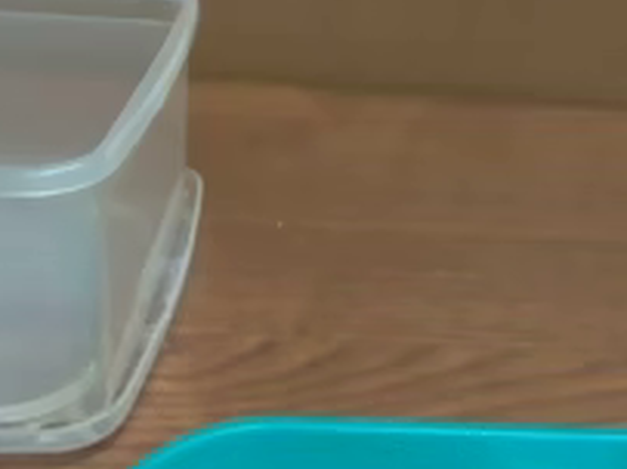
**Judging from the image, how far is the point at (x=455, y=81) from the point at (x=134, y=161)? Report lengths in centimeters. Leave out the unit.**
32.9

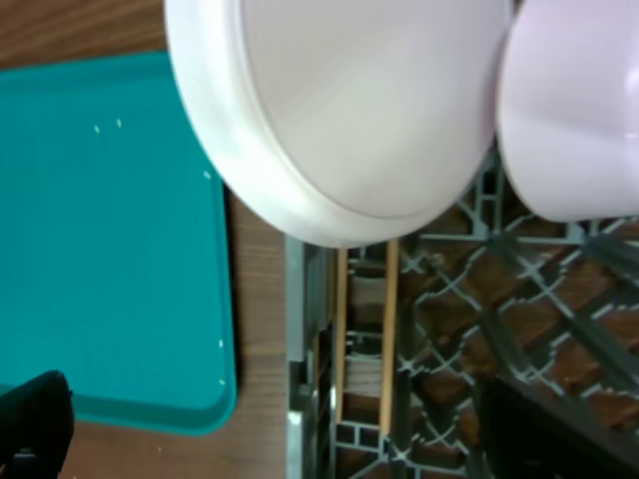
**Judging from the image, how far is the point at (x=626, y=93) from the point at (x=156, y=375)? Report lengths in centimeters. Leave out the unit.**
36.1

